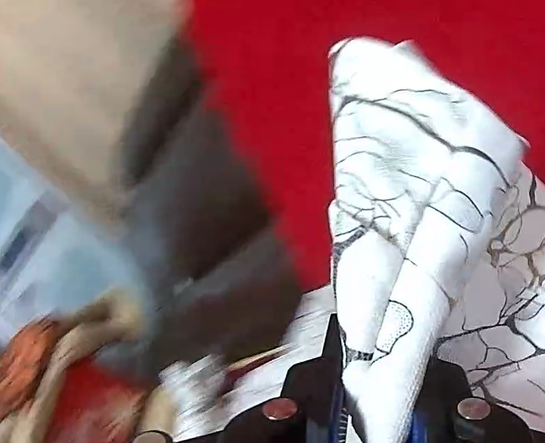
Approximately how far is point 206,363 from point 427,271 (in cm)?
62.1

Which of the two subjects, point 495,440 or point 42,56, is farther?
point 42,56

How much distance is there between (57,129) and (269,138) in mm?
904

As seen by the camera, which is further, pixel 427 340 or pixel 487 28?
pixel 487 28

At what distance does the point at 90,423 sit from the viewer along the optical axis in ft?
2.347

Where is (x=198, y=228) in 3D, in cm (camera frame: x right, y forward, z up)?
(-11.1, 63.6, -1.1)

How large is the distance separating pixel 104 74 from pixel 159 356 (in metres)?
0.616

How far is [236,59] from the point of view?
0.419 meters

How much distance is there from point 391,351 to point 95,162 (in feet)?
3.825

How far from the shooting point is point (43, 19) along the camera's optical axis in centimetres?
82.4

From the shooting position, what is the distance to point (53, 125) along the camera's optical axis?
105.9cm

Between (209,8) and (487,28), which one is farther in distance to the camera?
(209,8)

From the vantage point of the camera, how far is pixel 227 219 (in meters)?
0.586

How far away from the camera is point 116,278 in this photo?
1235 mm

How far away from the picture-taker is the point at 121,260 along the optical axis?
1.263m

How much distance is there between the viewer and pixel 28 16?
827 mm

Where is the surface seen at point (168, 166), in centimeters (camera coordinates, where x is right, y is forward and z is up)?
(-15.7, 62.4, 7.9)

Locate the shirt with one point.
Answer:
(404, 196)
